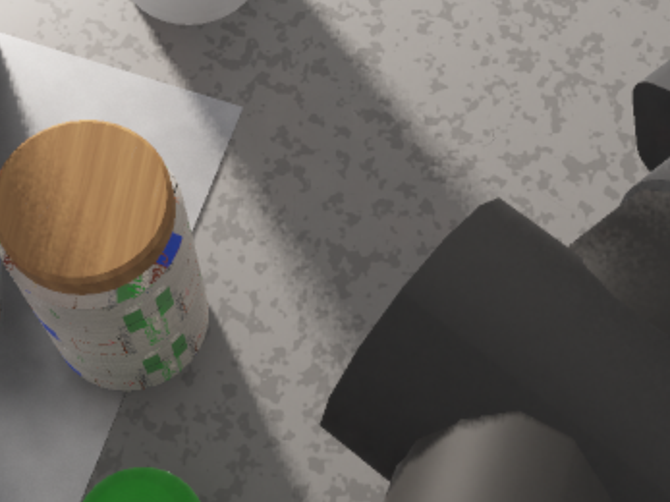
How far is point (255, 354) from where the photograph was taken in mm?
576

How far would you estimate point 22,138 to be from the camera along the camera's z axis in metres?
0.616

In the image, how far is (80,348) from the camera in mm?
508

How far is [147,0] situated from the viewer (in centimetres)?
63.4

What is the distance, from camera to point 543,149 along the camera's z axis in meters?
0.620

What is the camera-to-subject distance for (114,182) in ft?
1.496

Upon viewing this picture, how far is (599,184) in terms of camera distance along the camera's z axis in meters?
0.613

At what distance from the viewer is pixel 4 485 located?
54.9cm

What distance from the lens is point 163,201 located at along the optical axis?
453 millimetres
